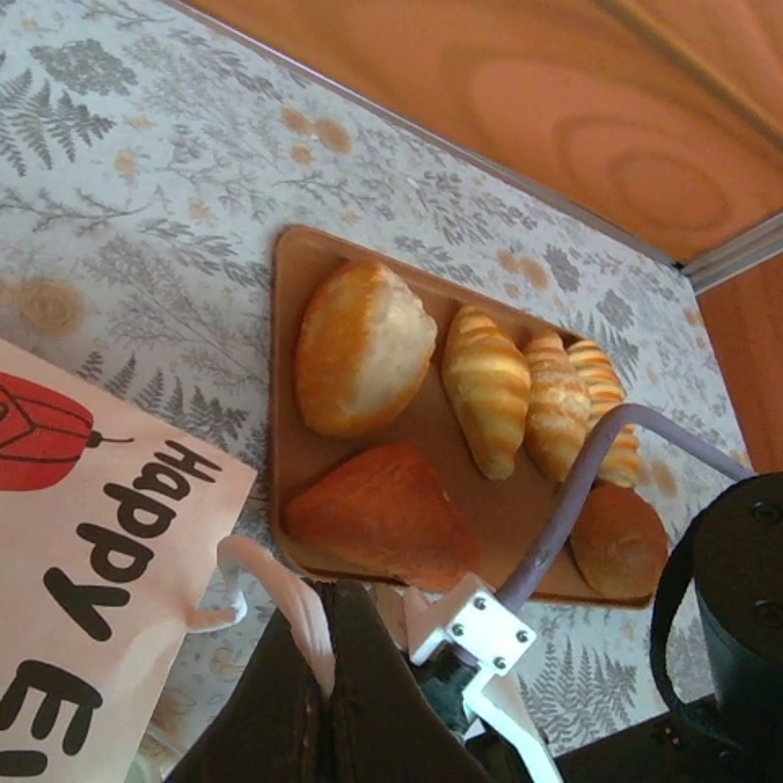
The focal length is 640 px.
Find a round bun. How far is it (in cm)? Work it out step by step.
Position in the image: (620, 545)
Edge pixels: (600, 595), (638, 496)
Size in pixels = √((638 − 600)² + (595 − 496)²) = 106 px
True size ≈ 8.9 cm
Depth = focal length × true size / size in pixels = 640 × 8.9 / 106 = 53.7 cm
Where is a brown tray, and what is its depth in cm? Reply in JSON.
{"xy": [508, 513], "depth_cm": 50.2}
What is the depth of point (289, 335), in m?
0.451
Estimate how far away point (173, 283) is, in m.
0.425
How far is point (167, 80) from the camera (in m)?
0.496
